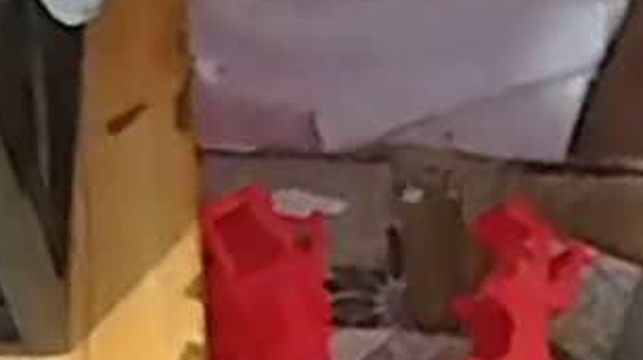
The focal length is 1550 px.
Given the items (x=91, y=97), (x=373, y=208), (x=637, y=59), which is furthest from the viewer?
(x=373, y=208)

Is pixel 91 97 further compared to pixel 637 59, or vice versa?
pixel 637 59

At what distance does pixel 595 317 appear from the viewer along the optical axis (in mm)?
1259

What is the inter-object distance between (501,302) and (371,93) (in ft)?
0.627

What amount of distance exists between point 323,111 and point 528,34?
0.183m

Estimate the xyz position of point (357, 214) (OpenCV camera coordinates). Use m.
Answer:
(0.030, 0.029, 1.308)

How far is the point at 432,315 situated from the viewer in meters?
1.271

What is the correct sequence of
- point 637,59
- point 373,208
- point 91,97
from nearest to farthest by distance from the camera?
point 91,97 → point 637,59 → point 373,208

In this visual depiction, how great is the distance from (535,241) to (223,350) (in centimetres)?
27.6

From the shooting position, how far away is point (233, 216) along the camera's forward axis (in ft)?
3.893

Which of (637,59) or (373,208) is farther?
(373,208)

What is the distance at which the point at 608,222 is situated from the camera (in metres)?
1.327

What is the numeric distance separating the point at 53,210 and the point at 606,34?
574 millimetres

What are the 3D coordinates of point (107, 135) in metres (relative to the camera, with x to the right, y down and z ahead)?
(-0.104, -0.022, 0.757)

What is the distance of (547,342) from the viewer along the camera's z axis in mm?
1243

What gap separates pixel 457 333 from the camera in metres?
1.264

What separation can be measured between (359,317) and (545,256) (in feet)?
0.525

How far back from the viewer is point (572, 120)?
123.9 cm

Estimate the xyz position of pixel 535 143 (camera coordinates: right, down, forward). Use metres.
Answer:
(0.177, -0.030, 1.283)

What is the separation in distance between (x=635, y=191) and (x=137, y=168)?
2.260ft

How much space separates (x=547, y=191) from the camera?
1302mm

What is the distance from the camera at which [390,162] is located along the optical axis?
131.8 centimetres
